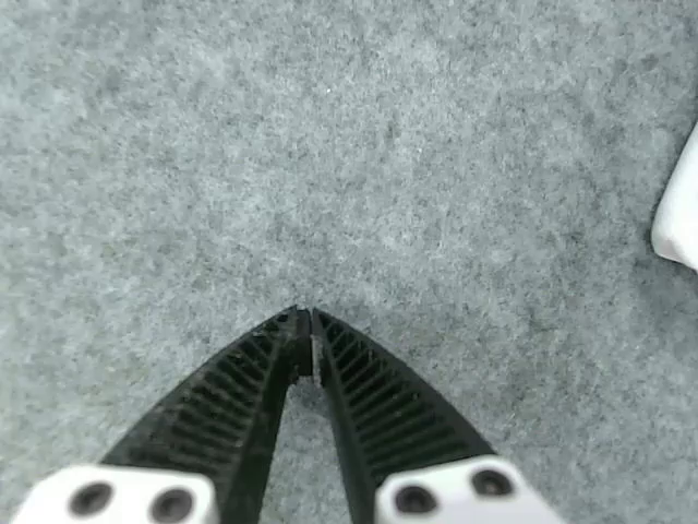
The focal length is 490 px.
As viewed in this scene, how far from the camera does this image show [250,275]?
0.136 m

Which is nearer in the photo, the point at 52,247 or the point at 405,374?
the point at 405,374

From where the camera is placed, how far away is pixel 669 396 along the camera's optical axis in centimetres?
15.7

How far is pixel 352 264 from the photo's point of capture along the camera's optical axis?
140 mm

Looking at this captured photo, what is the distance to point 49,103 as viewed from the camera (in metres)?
0.128

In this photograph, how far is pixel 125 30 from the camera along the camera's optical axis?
0.132 metres

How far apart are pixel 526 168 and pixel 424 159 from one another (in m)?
0.032

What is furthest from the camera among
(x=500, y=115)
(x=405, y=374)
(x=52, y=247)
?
(x=500, y=115)

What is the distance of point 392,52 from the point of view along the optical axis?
14.3 cm

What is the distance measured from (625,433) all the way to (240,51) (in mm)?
161

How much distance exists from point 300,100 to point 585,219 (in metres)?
0.093

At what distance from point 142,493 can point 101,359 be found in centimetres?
7.0

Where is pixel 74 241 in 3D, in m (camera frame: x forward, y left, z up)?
(0.129, 0.069, 0.004)

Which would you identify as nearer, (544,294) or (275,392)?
(275,392)

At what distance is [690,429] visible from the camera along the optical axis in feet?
0.518

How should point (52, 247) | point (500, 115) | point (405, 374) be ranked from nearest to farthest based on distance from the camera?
point (405, 374) → point (52, 247) → point (500, 115)

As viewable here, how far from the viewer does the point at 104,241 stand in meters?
0.130

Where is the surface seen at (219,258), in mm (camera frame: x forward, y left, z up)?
(134, 33, -1)

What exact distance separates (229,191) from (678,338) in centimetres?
14.6

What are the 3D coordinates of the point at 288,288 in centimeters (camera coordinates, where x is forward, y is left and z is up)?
(13.7, 1.5, -0.9)

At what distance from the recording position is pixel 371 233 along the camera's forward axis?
0.141 meters

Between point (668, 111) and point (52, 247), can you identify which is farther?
point (668, 111)

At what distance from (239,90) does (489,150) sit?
2.91 inches
